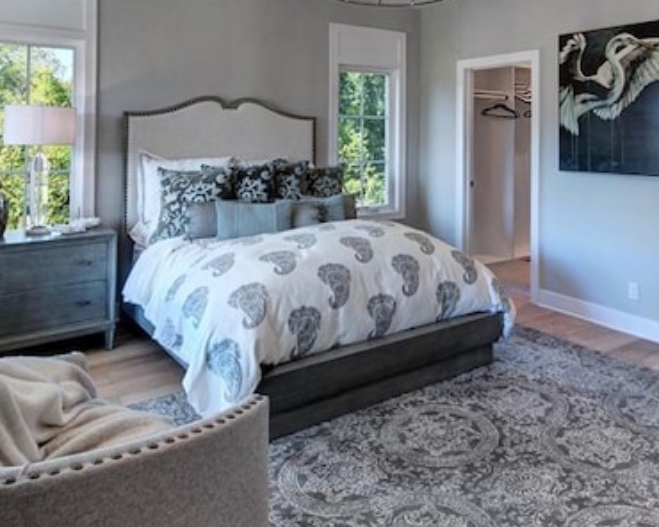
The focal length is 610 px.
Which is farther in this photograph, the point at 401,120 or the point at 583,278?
the point at 401,120

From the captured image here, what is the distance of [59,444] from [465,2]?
16.8ft

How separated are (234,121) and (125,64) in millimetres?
873

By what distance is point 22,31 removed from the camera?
4.29 metres

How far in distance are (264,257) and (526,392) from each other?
1.55 metres

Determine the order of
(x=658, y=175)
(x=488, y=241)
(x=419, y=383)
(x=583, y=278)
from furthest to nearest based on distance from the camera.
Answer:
1. (x=488, y=241)
2. (x=583, y=278)
3. (x=658, y=175)
4. (x=419, y=383)

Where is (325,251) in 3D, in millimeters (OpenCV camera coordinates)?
(-10, -60, 3118)

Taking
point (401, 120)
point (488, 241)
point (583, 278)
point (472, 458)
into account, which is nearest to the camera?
point (472, 458)

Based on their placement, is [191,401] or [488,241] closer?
[191,401]

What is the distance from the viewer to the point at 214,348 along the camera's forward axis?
2.80 meters

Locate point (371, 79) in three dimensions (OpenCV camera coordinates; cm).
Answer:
(42, -178, 588)

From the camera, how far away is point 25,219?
4.48 m

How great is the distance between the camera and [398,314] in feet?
10.4

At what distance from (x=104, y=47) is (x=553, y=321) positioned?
12.6ft

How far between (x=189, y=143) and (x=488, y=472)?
11.3 ft

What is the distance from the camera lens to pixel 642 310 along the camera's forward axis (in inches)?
164

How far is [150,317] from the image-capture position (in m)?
3.72

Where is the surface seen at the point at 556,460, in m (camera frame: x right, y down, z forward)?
(0.96, 0.83, 2.50)

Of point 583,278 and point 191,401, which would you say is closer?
point 191,401

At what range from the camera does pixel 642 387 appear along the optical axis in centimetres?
321

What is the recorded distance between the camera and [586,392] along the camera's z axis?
10.4ft

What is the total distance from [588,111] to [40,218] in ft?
13.0

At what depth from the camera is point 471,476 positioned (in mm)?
2429
